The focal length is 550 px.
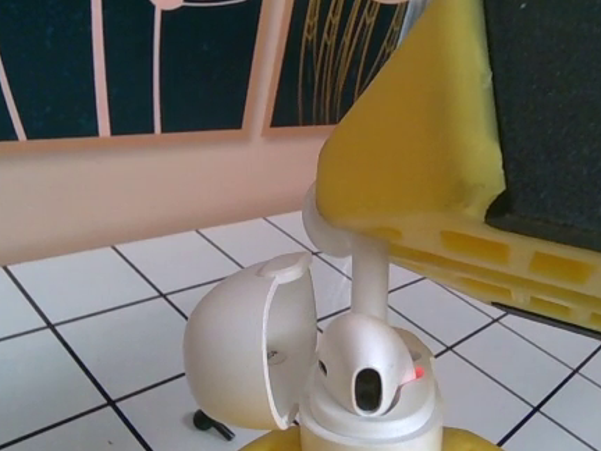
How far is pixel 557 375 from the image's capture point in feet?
1.732

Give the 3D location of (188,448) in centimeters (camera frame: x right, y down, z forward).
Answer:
(-7.5, 15.1, 37.0)

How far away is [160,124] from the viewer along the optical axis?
57.7 cm

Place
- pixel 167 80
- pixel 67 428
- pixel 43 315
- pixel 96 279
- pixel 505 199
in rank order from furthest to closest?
pixel 167 80 > pixel 96 279 > pixel 43 315 > pixel 67 428 > pixel 505 199

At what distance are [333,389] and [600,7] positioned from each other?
0.058 metres

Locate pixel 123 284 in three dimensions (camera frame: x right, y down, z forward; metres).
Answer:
(-0.163, 0.056, 0.524)

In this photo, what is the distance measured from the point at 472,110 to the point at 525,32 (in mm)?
11

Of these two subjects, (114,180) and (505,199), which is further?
(114,180)

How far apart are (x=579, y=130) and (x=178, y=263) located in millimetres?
542

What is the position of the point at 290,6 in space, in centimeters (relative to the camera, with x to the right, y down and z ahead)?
(-1.0, -24.0, 62.5)

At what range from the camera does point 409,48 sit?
7.8 centimetres

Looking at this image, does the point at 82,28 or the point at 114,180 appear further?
the point at 114,180

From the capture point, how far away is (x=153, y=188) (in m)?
0.603

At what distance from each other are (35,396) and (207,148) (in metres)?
0.325

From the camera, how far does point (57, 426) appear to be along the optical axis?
0.368 meters

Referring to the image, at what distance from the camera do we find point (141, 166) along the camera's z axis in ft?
1.909

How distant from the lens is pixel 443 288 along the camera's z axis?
25.47 inches

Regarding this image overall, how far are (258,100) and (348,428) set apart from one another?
1.992 feet

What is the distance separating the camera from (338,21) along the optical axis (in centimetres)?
68.2

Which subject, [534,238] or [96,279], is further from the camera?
[96,279]

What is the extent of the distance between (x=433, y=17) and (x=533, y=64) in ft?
0.055

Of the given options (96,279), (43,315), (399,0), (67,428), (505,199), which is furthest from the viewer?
(399,0)

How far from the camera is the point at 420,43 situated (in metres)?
0.076
